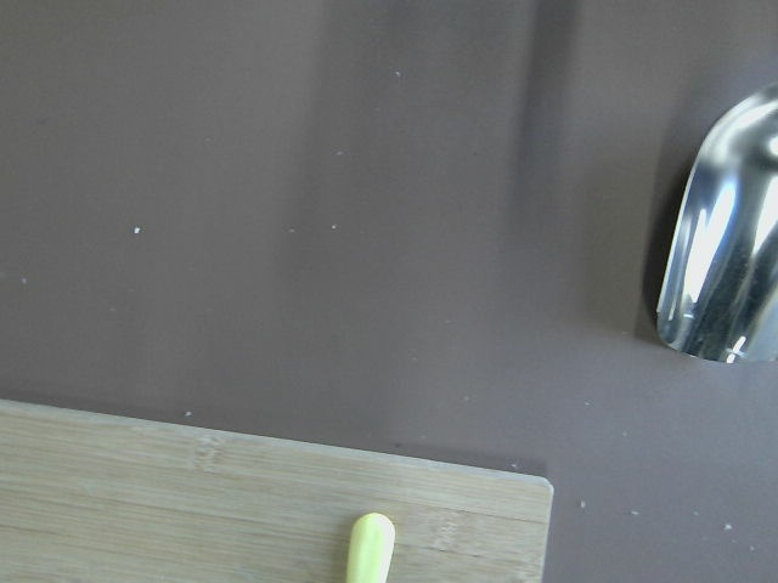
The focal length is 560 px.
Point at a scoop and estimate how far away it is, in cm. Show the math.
Position in the image: (717, 310)
Edge pixels: (717, 122), (717, 360)
Span in pixels = 360 − 122 = 238 px
Actual span ≈ 12.5 cm
Distance = focal length × actual span / span in pixels = 560 × 12.5 / 238 = 29.4 cm
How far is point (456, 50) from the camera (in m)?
0.33
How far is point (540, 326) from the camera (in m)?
0.32
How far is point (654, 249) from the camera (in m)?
0.32
